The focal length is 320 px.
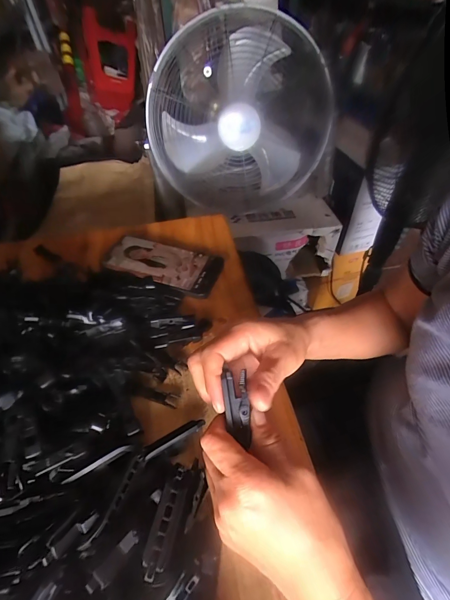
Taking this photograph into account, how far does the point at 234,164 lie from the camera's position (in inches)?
32.53

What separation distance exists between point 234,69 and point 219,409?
686mm

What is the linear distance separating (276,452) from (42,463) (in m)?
0.173

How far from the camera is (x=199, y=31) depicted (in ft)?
2.054

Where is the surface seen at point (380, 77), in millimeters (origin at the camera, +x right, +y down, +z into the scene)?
(633, -905, 1323)

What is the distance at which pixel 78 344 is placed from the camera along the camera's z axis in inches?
12.37

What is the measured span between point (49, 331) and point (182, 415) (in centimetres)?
15.1

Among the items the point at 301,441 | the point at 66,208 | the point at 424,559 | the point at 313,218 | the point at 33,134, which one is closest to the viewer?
the point at 301,441

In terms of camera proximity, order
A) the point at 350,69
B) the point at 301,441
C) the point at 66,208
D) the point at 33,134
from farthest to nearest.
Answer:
1. the point at 33,134
2. the point at 350,69
3. the point at 66,208
4. the point at 301,441

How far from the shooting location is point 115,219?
3.508 ft

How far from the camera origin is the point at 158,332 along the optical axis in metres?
0.369

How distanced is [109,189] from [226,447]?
112.2 centimetres

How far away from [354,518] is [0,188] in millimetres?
1346

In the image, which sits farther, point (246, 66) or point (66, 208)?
point (66, 208)

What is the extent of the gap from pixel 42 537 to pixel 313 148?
0.894m

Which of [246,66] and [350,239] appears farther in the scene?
[350,239]

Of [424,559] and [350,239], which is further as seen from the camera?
[350,239]

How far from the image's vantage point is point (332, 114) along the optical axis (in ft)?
2.585

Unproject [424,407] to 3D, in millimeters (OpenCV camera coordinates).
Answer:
(162, 87, 265)

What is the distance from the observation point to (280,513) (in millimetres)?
191

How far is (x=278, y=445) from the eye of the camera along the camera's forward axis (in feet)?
0.725

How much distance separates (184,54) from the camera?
0.648m

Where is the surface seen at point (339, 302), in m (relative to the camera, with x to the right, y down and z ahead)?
(0.462, 0.011, 1.316)
